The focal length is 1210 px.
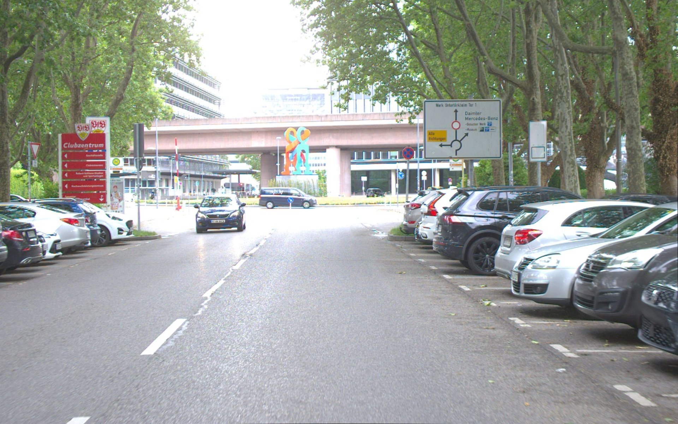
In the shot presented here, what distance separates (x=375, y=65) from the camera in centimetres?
5477

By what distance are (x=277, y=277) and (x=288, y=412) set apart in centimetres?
1295

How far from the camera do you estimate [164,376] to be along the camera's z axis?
999 centimetres

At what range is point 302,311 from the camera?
1541cm

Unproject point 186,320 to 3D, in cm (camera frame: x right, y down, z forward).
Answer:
(-179, 133, 1439)

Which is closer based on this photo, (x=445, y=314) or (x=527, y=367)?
(x=527, y=367)

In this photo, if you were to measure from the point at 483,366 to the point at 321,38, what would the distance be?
4049 centimetres

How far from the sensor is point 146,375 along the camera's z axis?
10.2m

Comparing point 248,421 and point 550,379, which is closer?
point 248,421

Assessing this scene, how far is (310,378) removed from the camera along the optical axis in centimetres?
990

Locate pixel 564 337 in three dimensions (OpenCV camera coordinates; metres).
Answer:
(2.42, 1.37, 12.85)

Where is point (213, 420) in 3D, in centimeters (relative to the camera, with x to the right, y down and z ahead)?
(-83, 143, 815)

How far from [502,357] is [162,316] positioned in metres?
5.10

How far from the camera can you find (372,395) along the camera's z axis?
9235 millimetres

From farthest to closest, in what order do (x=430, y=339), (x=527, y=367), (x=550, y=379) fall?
(x=430, y=339)
(x=527, y=367)
(x=550, y=379)

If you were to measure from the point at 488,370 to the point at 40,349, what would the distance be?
456 cm

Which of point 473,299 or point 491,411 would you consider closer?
point 491,411

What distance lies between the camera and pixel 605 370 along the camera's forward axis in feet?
34.1

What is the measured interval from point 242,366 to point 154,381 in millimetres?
1088

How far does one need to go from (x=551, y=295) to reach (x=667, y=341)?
4.40 m

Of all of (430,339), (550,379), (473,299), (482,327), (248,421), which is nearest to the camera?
(248,421)

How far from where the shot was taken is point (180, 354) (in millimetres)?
11353

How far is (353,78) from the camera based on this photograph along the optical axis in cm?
4948
